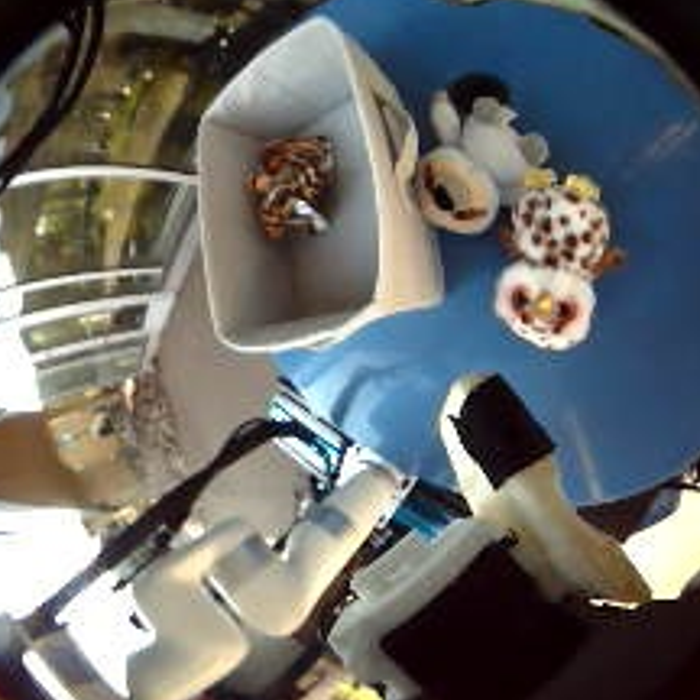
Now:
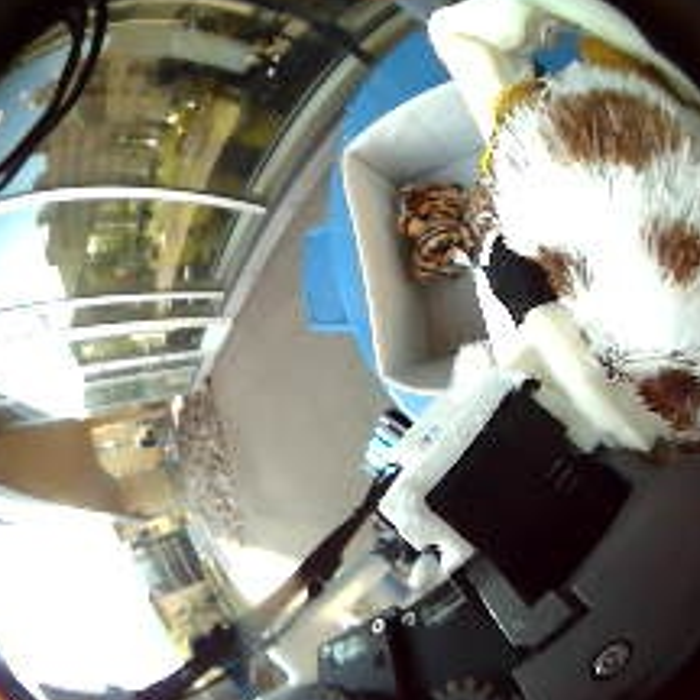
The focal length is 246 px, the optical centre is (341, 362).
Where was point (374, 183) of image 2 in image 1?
[230, 142]
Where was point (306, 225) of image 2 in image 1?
hidden
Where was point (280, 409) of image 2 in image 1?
[224, 386]
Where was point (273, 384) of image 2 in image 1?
[217, 360]
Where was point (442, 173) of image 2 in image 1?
[314, 127]
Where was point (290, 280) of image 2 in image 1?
hidden
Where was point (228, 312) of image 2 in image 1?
[170, 287]
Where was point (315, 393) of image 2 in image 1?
[255, 368]
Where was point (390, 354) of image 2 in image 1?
[228, 313]
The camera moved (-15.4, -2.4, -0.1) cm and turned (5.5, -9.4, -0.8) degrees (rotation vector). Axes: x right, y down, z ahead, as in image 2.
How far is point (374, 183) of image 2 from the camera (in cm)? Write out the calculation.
Match in image 1: (230, 142)
Lens distortion: too large to triangulate
Depth by eye ≈ 32.2 cm
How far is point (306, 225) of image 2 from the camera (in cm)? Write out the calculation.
Match in image 1: hidden, so can't triangulate
Depth by eye ≈ 169.8 cm
